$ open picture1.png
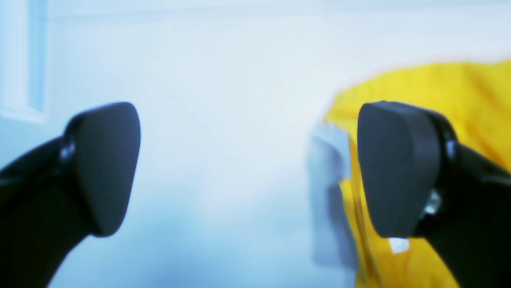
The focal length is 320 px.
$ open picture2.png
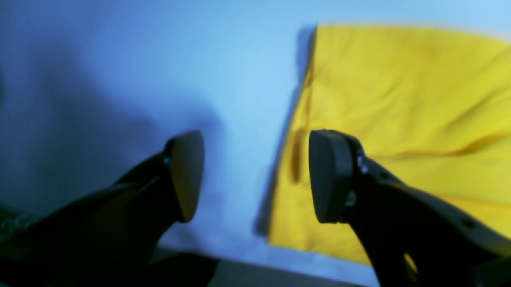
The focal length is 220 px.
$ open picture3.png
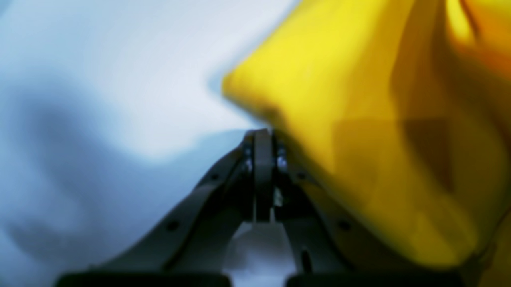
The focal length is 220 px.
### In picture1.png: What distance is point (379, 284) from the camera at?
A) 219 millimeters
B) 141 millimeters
A

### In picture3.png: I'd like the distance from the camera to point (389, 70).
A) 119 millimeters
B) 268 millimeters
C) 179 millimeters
A

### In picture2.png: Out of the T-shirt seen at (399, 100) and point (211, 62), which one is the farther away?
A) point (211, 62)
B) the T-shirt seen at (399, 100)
A

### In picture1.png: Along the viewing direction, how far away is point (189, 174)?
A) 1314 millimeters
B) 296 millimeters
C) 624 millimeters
B

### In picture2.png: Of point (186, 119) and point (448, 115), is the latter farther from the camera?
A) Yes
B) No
B

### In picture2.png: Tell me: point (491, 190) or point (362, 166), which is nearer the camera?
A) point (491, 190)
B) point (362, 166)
B

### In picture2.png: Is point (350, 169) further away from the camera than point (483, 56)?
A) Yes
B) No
B

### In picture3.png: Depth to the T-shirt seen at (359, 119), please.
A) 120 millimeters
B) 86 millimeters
A

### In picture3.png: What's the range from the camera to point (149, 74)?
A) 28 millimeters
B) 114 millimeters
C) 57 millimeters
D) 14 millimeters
B

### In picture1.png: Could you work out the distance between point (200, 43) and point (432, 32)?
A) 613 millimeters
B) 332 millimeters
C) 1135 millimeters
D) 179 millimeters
D

